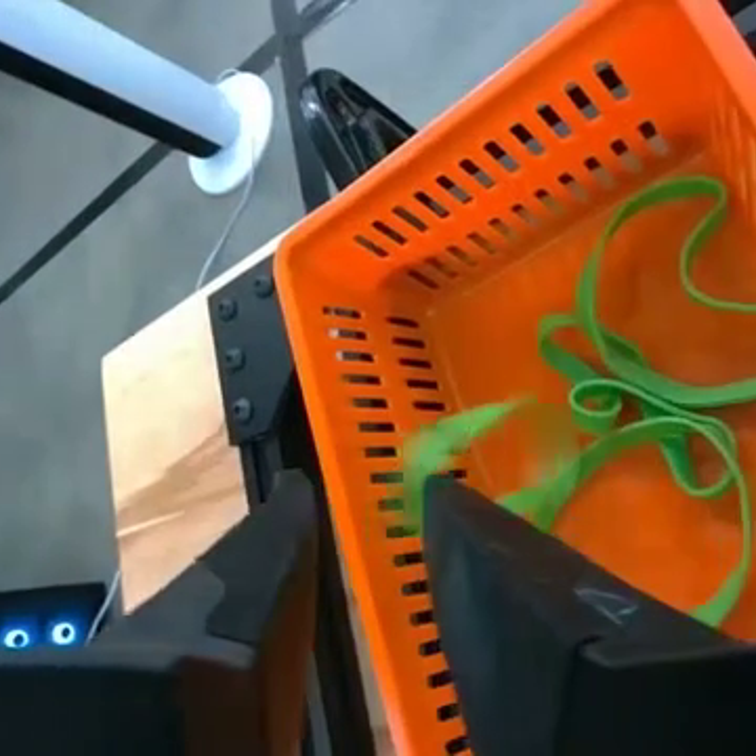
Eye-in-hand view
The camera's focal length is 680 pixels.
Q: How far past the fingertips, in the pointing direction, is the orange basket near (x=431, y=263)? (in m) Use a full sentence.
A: The axial distance from the jaws to the orange basket near (x=431, y=263) is 0.102 m.
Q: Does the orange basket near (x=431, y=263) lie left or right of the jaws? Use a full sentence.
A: Aligning the TCP with the orange basket near (x=431, y=263) requires a shift to the right.
